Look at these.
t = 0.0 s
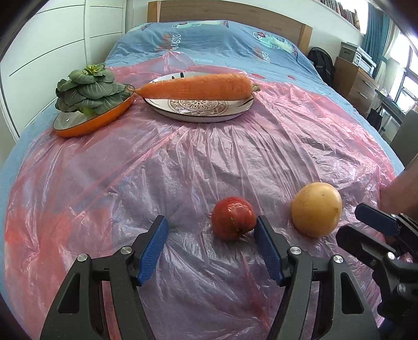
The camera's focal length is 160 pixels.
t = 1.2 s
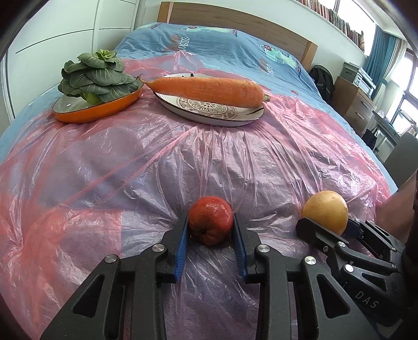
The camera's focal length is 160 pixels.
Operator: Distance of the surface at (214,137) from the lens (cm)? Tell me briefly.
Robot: I'd say 17.3 centimetres.
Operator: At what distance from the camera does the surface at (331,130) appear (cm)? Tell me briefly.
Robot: Approximately 34.6 centimetres.
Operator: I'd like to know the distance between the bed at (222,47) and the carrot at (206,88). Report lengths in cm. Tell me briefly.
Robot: About 76.2 centimetres, straight-line.
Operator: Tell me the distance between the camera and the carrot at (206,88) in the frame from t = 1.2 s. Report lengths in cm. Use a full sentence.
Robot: The carrot at (206,88) in the frame from t = 1.2 s sits about 20.7 centimetres away.
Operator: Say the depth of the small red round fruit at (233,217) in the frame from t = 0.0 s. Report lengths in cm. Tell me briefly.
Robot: Roughly 10.3 centimetres from the viewpoint.
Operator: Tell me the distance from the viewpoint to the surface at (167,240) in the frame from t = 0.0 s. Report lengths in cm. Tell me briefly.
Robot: Its depth is about 10.5 centimetres.
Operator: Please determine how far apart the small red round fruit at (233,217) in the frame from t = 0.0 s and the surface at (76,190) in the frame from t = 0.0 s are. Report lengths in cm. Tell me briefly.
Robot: Looks like 14.3 centimetres.
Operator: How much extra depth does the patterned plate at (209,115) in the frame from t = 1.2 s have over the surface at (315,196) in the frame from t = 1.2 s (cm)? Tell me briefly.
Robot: Just about 7.1 centimetres.
